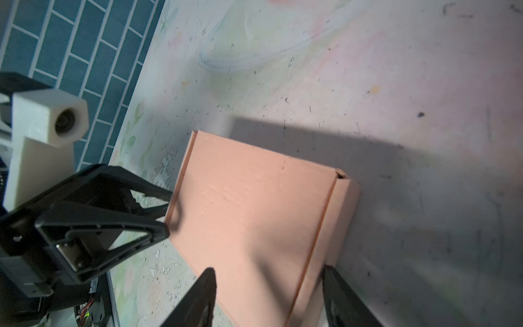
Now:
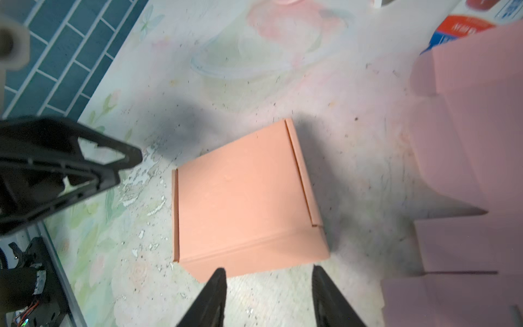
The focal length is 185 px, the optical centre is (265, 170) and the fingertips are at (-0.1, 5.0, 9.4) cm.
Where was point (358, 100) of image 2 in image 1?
[423, 79]
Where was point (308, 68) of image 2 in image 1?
[334, 37]
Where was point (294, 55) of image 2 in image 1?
[314, 20]
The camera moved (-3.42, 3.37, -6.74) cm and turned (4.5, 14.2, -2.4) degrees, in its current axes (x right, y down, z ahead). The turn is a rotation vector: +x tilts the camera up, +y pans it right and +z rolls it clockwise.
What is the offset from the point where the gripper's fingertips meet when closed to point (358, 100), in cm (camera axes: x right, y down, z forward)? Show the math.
Same point in image 1: (423, 79)
Lens distortion: small, but non-square pixels can throw off triangulation
Estimated depth ≈ 20.4 cm
Right of the camera ≈ 10.2 cm
Down from the camera ≈ -7.3 cm
Offset = (right, down, depth) − fingertips = (10.2, -7.3, 20.4) − (-0.1, 5.0, 9.4) = (10.3, -12.3, 11.0) cm
Would closing now pinch that exact spot? no
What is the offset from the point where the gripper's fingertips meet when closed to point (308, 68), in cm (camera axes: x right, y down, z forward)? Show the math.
Same point in image 1: (334, 37)
Lens distortion: small
Corrected for the turn = (334, 37) rotated by (-4.5, -14.2, 2.4) degrees = (288, 67)
Parallax in x = 288 − 308 = -20 px
Pixels from centre = 288 − 265 = 23 px
Depth = (focal length × move right − pixels from centre × move ahead) ÷ parallax = (185 × (-3.42) − 23 × (-6.74)) ÷ (-20) = (-632.7 − (-155.02)) ÷ (-20) = -477.68 ÷ (-20) = 23.9 cm
Right of the camera ≈ 5.5 cm
Down from the camera ≈ -12.4 cm
Offset = (right, down, depth) − fingertips = (5.5, -12.4, 23.9) − (-0.1, 5.0, 9.4) = (5.6, -17.4, 14.5) cm
Would closing now pinch that exact spot? no
